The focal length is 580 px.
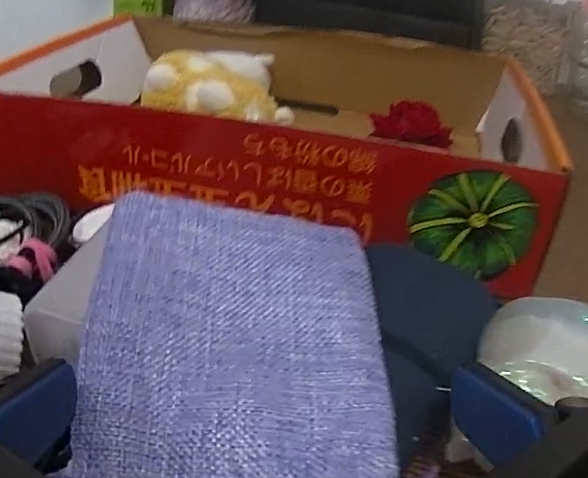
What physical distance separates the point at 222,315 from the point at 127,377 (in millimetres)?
37

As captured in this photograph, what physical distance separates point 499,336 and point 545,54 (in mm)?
512

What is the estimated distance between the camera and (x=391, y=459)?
6.19 inches

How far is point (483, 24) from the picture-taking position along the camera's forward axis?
59.1 cm

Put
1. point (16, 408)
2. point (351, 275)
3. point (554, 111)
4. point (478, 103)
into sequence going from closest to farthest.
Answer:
point (16, 408) < point (351, 275) < point (478, 103) < point (554, 111)

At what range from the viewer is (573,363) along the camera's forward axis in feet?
0.506

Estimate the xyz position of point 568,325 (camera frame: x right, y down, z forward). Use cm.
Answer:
(8.6, 2.7, 16.6)

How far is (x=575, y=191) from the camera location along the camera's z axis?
39.0 cm

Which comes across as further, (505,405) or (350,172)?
(350,172)

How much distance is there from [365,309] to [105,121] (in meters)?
0.158

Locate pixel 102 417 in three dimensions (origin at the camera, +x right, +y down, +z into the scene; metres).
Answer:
(-0.054, 0.051, 0.153)

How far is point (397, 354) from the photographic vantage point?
19.4 centimetres

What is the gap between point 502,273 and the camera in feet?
0.864

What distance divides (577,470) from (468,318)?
0.148 m

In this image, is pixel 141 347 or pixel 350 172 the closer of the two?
pixel 141 347

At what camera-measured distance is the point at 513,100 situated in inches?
14.83

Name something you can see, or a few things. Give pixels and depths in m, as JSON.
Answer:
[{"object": "purple cloth", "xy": [234, 352], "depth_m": 0.176}]

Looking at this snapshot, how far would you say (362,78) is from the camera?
17.92 inches
